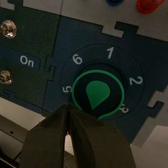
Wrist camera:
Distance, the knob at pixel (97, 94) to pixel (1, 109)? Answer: ~26.0 centimetres
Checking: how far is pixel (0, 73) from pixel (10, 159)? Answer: ~30.2 centimetres
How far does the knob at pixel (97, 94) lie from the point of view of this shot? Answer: ~12.1 centimetres
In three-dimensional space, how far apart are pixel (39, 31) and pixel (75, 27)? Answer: ~3.4 centimetres
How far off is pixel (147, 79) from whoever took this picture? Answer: ~13.1 centimetres
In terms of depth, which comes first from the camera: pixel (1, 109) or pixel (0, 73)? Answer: pixel (0, 73)
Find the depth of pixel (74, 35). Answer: ~12.8 centimetres
